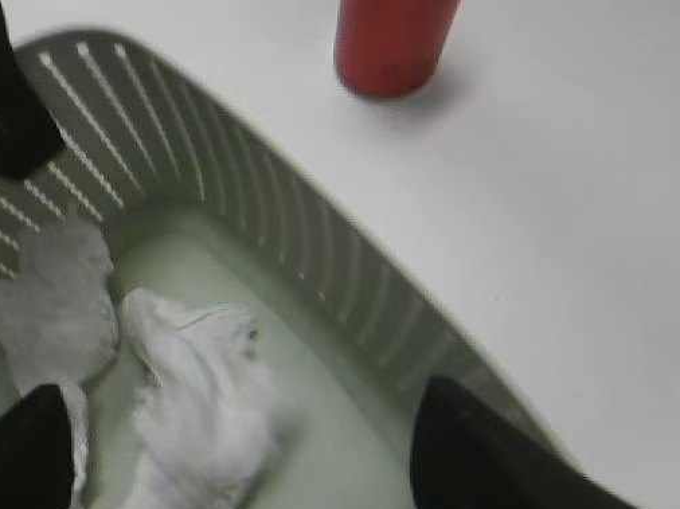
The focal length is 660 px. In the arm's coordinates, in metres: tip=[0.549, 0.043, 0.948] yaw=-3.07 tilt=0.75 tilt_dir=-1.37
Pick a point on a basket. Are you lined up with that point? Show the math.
Basket: pixel (210, 220)
Spot straight below the gripper: (287, 479)
Gap right in the picture: about -0.033 m
Gap up in the picture: about 0.122 m
Picture right, in the arm's axes = (cos(yaw), sin(yaw)) = (cos(-3.07), sin(-3.07)) = (-0.997, -0.072)
Picture up, in the arm's axes = (-sin(yaw), cos(yaw)) = (0.072, -0.997)
Move = gap right * picture right + gap up * picture up = -0.033 * (-0.997, -0.072) + 0.122 * (0.072, -0.997) = (0.042, -0.119) m
Goal = tip + move = (0.549, 0.043) + (0.042, -0.119) = (0.591, -0.076) m
Length of the move = sqrt(0.042^2 + (-0.119)^2) = 0.126 m
Lined up (within 0.02 m)? 0.126 >= 0.02, so no
